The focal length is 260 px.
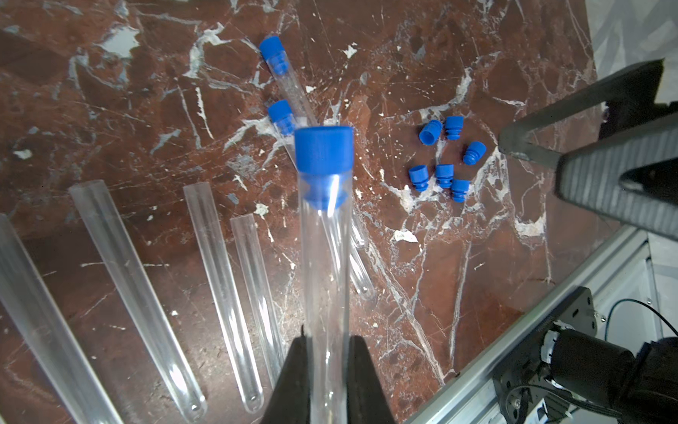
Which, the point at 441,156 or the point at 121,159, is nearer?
the point at 121,159

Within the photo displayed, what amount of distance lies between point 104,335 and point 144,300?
2.6cm

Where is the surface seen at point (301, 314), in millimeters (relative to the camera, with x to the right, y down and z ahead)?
(-29, 73, 198)

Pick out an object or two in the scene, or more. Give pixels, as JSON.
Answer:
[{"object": "blue stopper", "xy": [323, 148]}, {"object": "clear test tube", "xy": [323, 255]}]

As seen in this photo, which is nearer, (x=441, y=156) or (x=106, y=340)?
(x=106, y=340)

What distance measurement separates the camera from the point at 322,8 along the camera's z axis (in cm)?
19.9

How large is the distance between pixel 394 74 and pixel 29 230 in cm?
26.9

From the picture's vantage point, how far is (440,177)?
24.7cm

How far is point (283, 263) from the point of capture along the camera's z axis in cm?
19.1

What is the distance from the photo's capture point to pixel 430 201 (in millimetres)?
253

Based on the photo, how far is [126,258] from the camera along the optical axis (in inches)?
5.85

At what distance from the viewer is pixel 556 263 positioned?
1.149 ft

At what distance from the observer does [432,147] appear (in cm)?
25.3

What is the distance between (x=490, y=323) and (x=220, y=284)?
0.286 m

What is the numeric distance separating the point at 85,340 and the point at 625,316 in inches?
26.67

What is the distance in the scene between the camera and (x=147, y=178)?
153 millimetres

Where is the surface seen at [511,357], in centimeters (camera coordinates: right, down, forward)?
(19.4, 15.3, 29.9)

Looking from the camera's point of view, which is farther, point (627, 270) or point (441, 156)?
point (627, 270)
